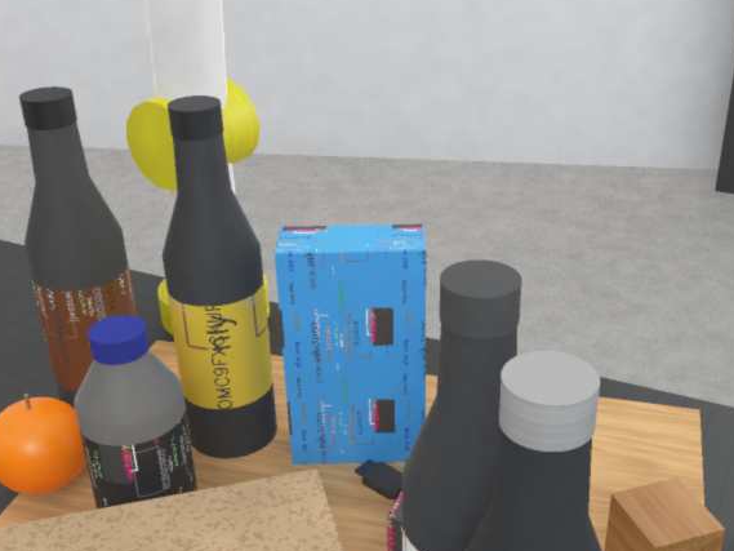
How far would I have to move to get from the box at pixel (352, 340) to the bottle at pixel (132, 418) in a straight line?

About 13.9 centimetres, straight-line.

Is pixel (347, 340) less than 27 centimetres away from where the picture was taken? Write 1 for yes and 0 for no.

0

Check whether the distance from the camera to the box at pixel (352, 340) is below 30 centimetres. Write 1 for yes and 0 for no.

0

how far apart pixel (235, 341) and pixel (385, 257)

Around 11.2 centimetres, point to point.

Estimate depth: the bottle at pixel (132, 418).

Close to 50.1 centimetres.

